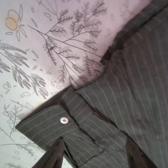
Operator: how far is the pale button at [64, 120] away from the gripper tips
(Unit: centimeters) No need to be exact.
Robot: 6 cm
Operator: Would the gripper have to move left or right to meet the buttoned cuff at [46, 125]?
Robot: Left
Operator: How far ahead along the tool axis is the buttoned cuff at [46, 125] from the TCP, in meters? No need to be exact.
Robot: 0.04 m
